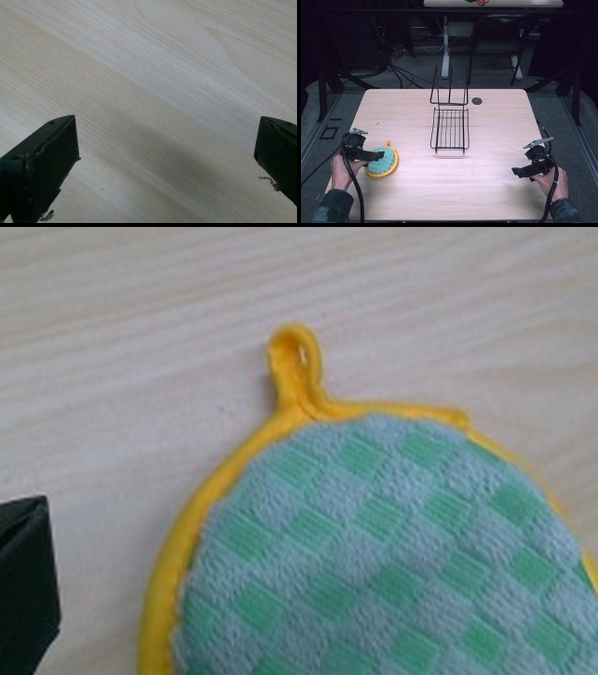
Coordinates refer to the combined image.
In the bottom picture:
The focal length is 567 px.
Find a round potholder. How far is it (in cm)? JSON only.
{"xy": [393, 616], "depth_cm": 13.2}
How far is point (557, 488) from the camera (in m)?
0.17
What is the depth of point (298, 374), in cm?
16.9
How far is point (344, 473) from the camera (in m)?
0.14
